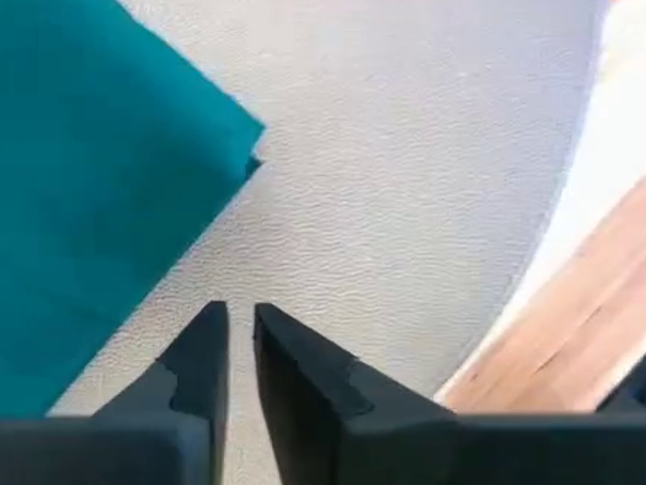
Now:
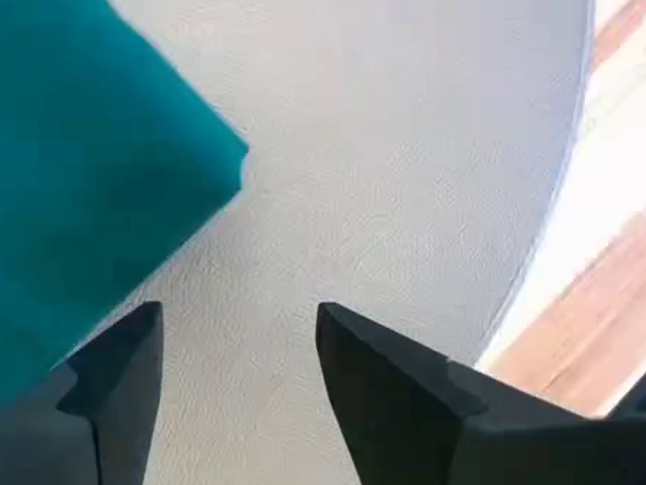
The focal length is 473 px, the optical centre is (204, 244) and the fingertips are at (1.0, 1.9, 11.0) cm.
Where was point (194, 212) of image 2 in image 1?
[212, 201]
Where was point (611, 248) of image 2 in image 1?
[643, 184]
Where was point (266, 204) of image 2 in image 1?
[284, 168]
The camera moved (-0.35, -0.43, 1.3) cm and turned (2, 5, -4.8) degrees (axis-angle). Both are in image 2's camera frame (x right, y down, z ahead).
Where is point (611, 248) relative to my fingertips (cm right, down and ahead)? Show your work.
In image 1: (643, 184)
Lens distortion: small
Without the rotation = (643, 184) rotated by (-2, -5, 4.8) degrees = (573, 237)
Disparity in x = 573 - 611 = -38 px
Pixels from centre = 573 - 204 = 369 px
Depth = (focal length * move right - pixels from centre * move ahead) / disparity = (473 * (-0.35) - 369 * 1.3) / (-38) = (-165.55 - 479.7) / (-38) = -645.25 / (-38) = 17.0 cm
Right of the camera: about 14.9 cm
Down from the camera: about 0.1 cm
From the fingertips = (right, down, depth) - fingertips = (14.9, 0.1, 17.0) - (1.0, 1.9, 11.0) = (13.9, -1.8, 6.0) cm
Is that point where the fingertips would close? no
